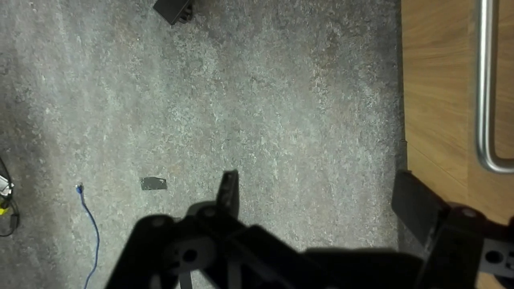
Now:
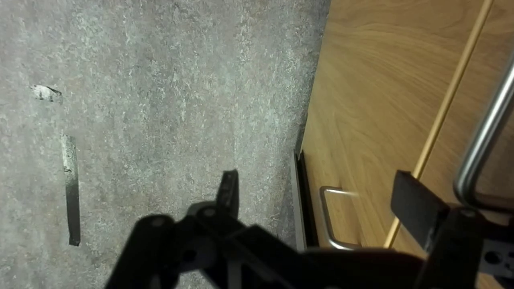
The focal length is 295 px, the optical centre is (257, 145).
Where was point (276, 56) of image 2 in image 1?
[354, 96]
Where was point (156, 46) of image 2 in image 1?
[241, 118]
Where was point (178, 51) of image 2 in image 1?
[261, 117]
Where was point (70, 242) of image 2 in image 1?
out of view
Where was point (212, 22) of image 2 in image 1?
[288, 83]
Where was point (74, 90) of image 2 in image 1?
[176, 175]
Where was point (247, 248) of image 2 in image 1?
on the gripper
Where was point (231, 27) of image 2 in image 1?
[305, 82]
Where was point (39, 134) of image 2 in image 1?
hidden
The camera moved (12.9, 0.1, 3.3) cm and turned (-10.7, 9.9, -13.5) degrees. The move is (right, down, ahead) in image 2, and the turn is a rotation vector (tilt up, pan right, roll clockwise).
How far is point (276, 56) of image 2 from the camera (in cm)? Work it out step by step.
Match in image 1: (354, 96)
Lens distortion: small
Without the rotation = (354, 96) rotated by (10.7, -9.9, 13.5) degrees = (318, 59)
Parallax in x = 318 - 276 = 42 px
Pixels from centre = 318 - 257 = 61 px
Depth = (focal length * move right - pixels from centre * move ahead) / parallax = (295 * 12.9 - 61 * 3.3) / 42 = (3805.5 - 201.3) / 42 = 3604.2 / 42 = 85.8 cm
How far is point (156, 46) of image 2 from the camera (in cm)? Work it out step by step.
Match in image 1: (241, 118)
Lens distortion: small
Without the rotation = (241, 118) rotated by (10.7, -9.9, 13.5) degrees = (202, 50)
Parallax in x = 202 - 156 = 46 px
Pixels from centre = 202 - 257 = -55 px
Depth = (focal length * move right - pixels from centre * move ahead) / parallax = (295 * 12.9 - (-55) * 3.3) / 46 = (3805.5 - (-181.5)) / 46 = 3987 / 46 = 86.7 cm
